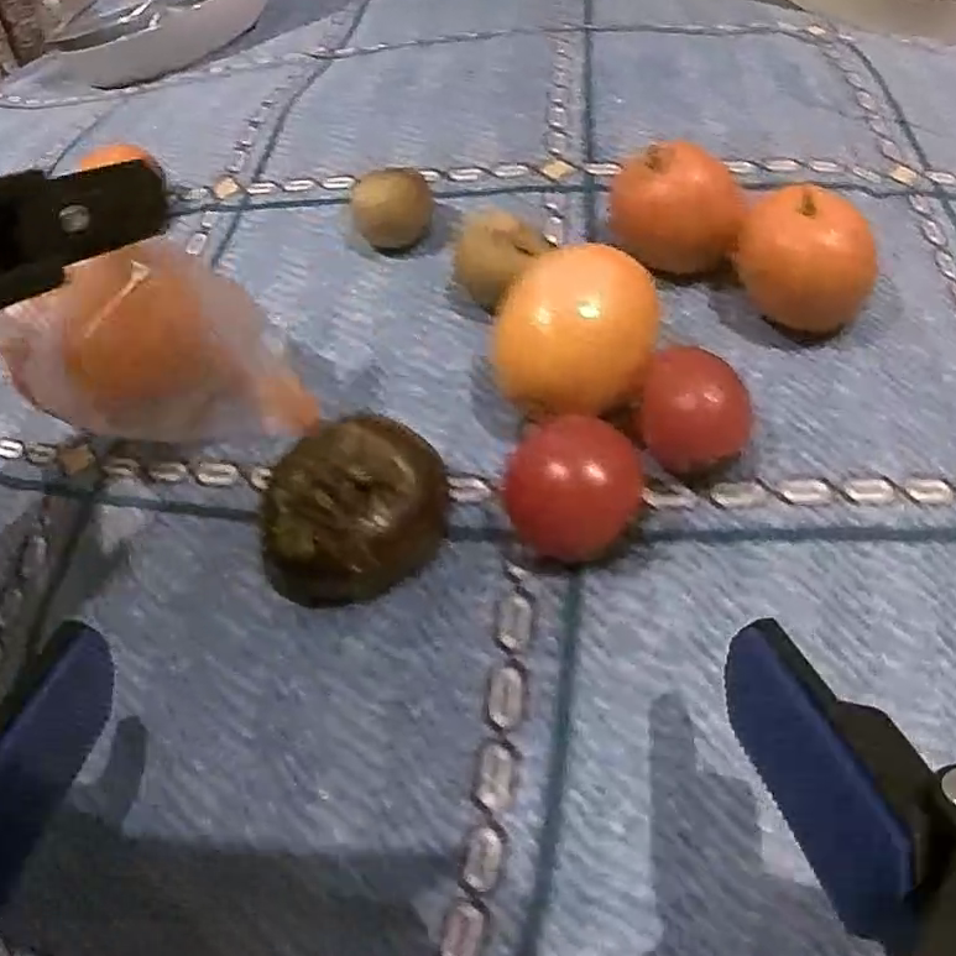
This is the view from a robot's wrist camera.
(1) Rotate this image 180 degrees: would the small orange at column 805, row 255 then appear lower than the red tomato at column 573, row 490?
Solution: Yes
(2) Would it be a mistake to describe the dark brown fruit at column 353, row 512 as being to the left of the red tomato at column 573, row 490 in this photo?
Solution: No
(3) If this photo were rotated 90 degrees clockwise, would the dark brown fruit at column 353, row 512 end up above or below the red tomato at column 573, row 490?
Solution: Above
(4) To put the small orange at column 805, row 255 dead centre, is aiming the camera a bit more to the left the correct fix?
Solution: No
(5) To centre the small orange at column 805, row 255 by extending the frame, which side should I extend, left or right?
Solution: Right
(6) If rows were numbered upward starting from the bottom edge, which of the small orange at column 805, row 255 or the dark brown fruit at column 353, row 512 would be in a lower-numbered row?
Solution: The dark brown fruit
